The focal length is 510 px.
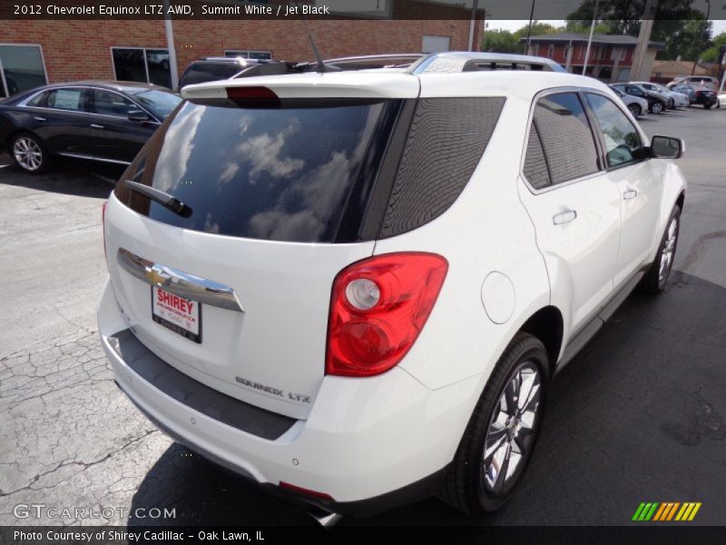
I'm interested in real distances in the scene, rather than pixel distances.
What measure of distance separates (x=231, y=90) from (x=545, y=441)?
2255 mm

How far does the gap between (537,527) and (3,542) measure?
2195 millimetres

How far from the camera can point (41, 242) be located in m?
5.49

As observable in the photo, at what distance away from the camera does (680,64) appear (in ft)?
258

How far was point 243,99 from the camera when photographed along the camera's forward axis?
2008 mm

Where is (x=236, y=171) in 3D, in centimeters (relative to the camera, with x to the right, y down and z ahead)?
(-47, -37, 187)

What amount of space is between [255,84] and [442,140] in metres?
0.74

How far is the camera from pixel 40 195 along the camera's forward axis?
746 centimetres

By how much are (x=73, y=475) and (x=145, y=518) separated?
482mm

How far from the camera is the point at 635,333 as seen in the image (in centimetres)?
372

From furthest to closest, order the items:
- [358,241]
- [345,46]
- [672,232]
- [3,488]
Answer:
[345,46] > [672,232] > [3,488] > [358,241]

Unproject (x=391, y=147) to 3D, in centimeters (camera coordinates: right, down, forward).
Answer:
(9, -41, 165)

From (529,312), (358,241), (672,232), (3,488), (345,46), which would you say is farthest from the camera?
(345,46)

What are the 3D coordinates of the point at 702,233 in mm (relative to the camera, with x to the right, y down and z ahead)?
(4124, -468, 6148)

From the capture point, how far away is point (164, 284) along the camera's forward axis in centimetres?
187

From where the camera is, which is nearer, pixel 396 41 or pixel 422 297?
pixel 422 297

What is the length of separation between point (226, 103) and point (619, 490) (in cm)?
243

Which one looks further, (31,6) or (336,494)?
(31,6)

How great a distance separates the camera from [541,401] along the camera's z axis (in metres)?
2.36

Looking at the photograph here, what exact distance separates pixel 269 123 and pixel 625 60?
239ft

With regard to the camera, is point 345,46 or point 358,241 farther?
point 345,46

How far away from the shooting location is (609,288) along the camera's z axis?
2990 mm

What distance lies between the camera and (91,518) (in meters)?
2.17
